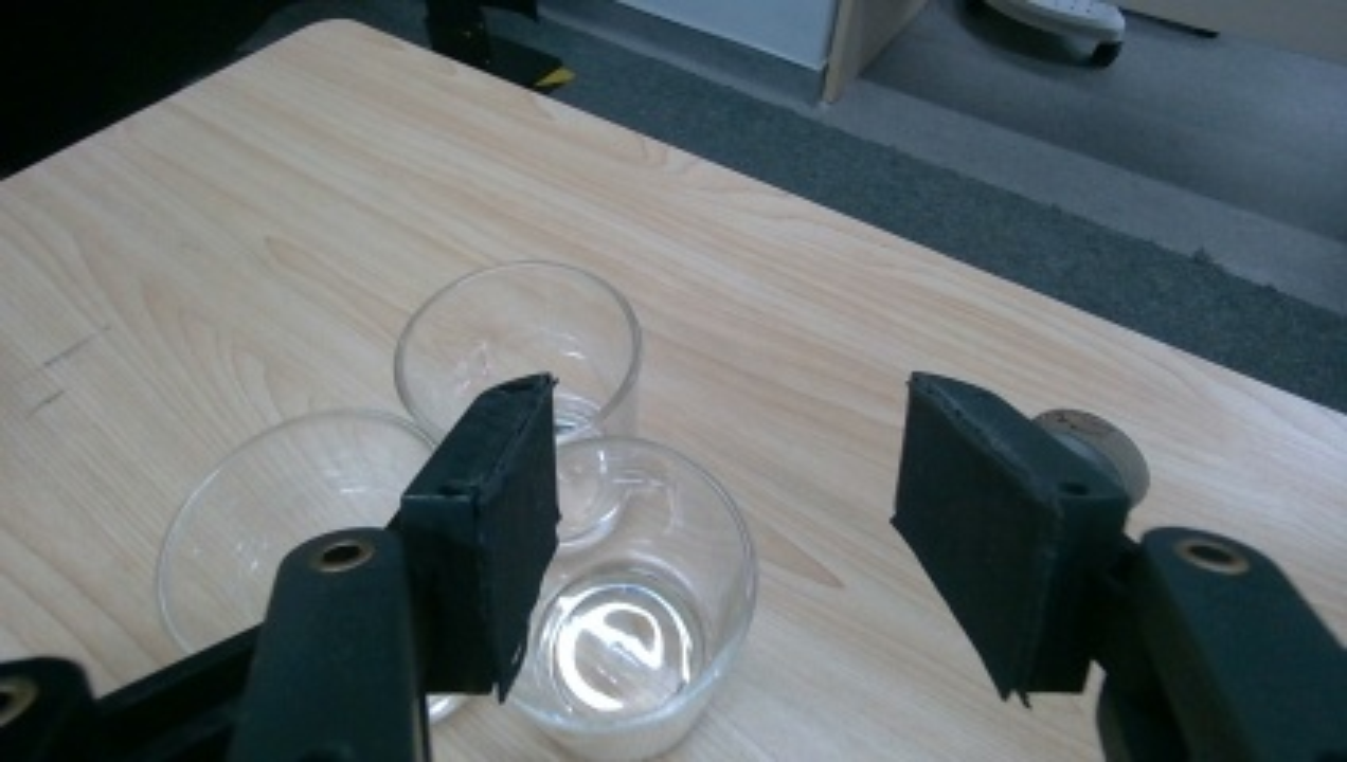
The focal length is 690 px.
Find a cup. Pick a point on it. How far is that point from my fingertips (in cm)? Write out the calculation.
Where the fingertips would meet: pixel (725, 421), depth ≈ 11.2 cm
Cup: pixel (525, 319), depth ≈ 22.4 cm
Ahead = object depth − fingertip depth = 22.4 − 11.2 = 11.2 cm
Right of the fingertips ≈ -5.6 cm
Down from the fingertips ≈ -2.7 cm
Straight-line distance = √(ahead² + right² + down²) = √(11.2² + (-5.6)² + (-2.7)²) = 12.8 cm
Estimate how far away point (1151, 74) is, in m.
1.538
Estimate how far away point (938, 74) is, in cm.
153.5
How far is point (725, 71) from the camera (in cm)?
152.9
